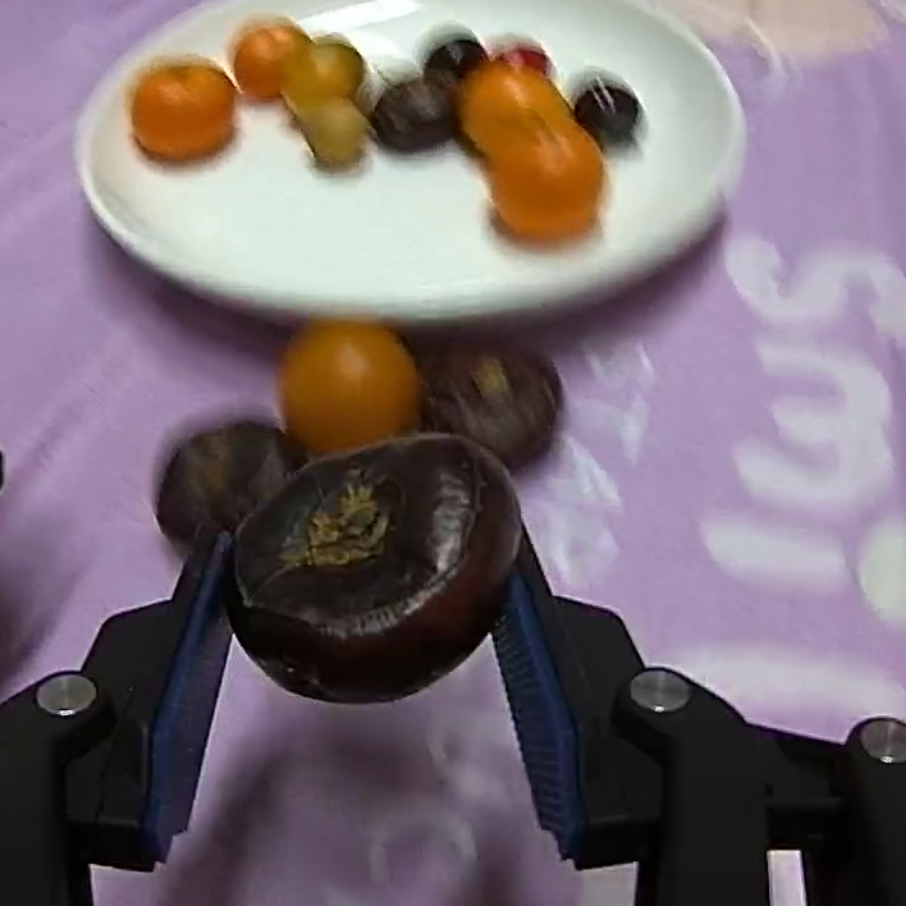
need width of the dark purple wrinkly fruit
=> roughly 41mm
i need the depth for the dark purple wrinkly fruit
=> roughly 98mm
